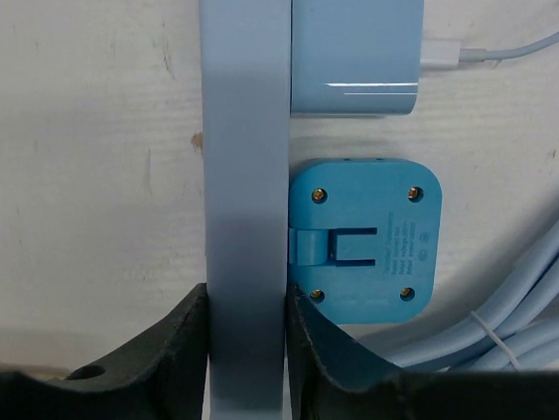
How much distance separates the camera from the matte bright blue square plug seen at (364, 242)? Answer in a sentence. The z-distance from the camera to the matte bright blue square plug seen at (364, 242) is 14.1 cm.
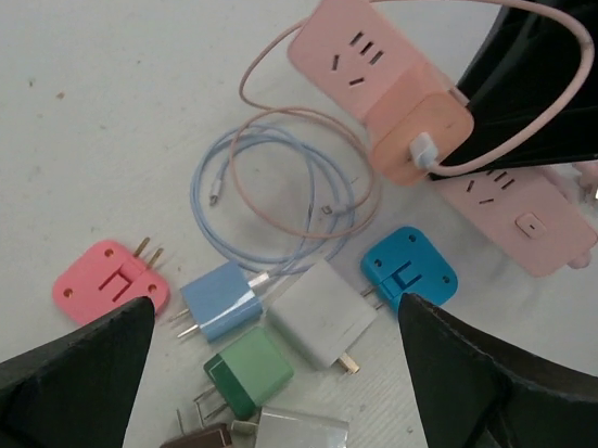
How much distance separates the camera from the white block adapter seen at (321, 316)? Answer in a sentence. The z-distance from the camera to the white block adapter seen at (321, 316) is 27.7 cm.
